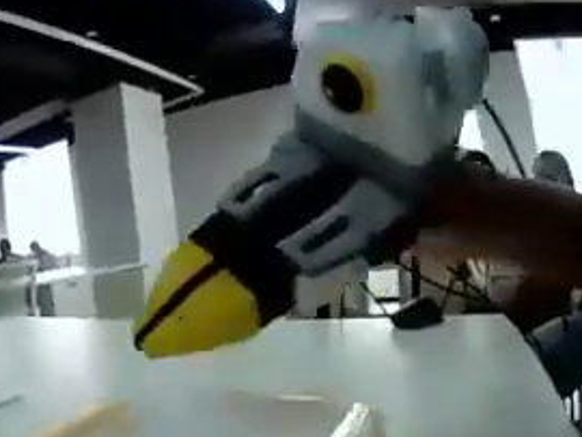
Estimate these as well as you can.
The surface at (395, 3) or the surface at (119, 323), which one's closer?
surface at (119, 323)
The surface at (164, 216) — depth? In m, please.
4.87
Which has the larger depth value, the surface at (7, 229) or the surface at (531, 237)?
surface at (7, 229)
